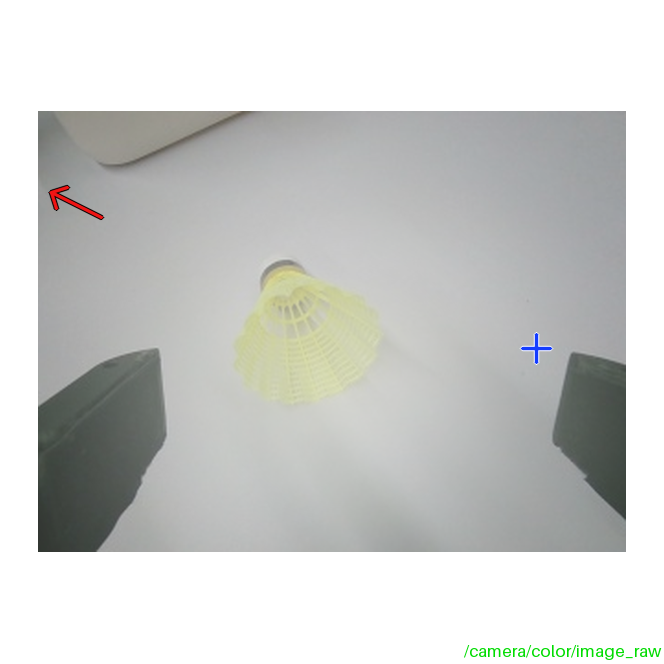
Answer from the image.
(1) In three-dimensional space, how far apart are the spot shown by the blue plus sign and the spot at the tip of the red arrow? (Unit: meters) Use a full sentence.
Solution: The 3D distance between the spot shown by the blue plus sign and the spot at the tip of the red arrow comes to 0.363 metres.
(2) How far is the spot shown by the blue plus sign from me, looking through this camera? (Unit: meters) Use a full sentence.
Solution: Seen from the camera, the spot shown by the blue plus sign lies at a depth of 0.196 metres.
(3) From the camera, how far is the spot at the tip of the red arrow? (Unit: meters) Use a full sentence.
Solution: Measured from the camera, the spot at the tip of the red arrow is 0.310 metres away.
